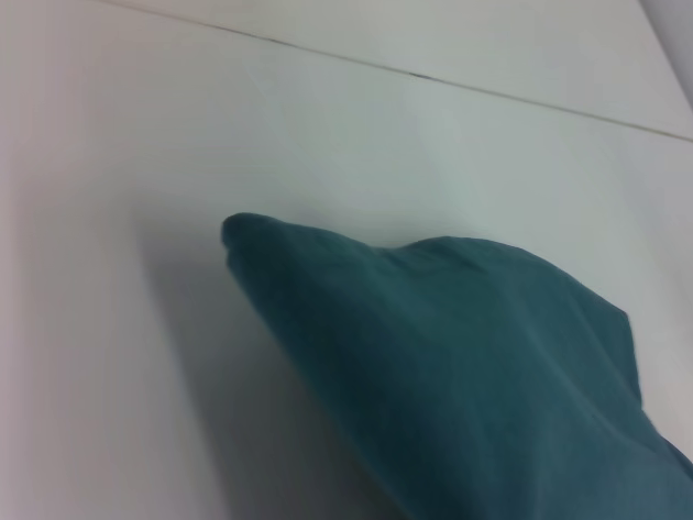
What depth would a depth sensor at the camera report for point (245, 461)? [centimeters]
24.0
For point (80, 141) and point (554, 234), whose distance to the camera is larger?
point (554, 234)
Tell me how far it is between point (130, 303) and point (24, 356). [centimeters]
4.0
